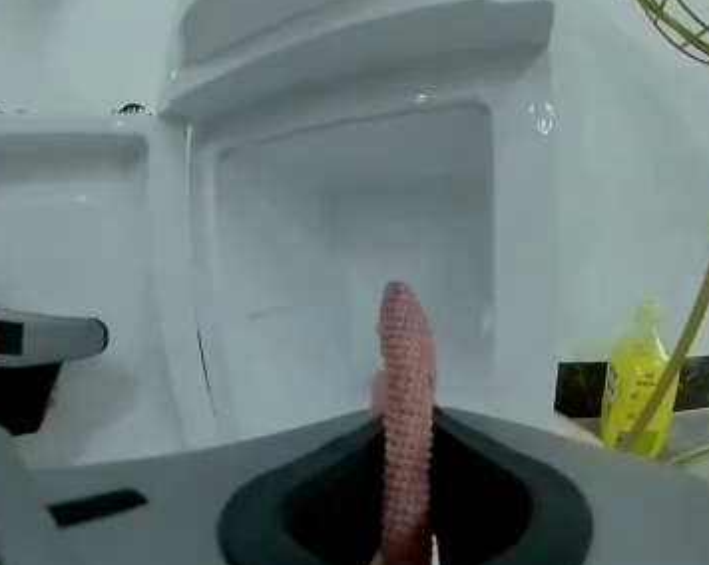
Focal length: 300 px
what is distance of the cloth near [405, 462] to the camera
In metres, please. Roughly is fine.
0.09 m.
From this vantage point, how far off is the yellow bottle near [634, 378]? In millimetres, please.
236 mm.
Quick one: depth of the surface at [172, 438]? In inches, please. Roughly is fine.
10 in.
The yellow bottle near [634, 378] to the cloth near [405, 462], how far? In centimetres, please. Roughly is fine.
33 cm.
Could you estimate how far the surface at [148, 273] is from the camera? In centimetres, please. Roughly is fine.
25 cm.
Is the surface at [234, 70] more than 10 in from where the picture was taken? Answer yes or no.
No.
